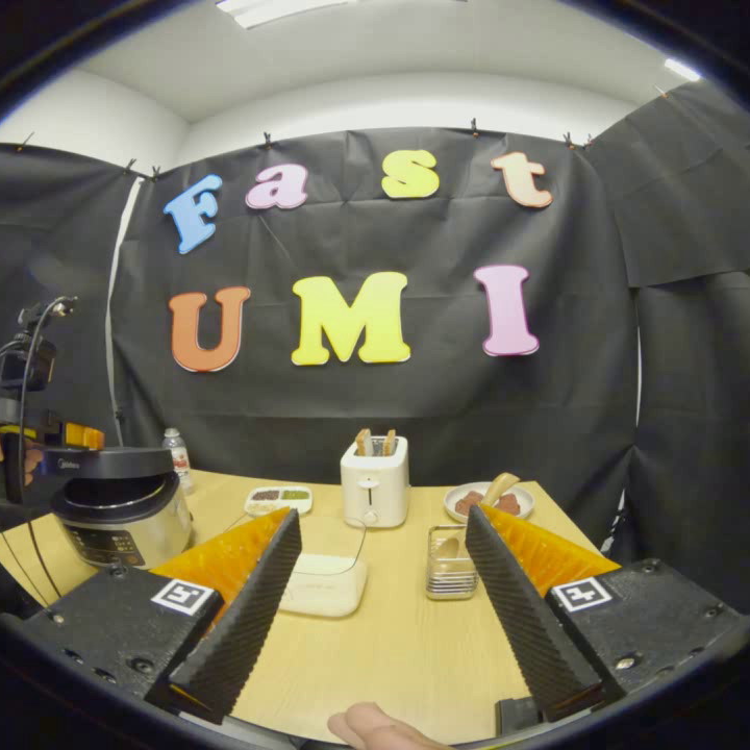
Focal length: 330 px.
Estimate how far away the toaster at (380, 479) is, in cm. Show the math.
Actual span ≈ 13.3 cm
Opposite edges: (341, 479), (408, 479)
Span in the image = 408 - 341 = 67 px
Distance = focal length × actual span / span in the image = 330 × 13.3 / 67 = 65.5 cm
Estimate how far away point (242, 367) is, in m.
0.994
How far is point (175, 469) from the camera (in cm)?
71.4
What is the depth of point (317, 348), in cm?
99.6
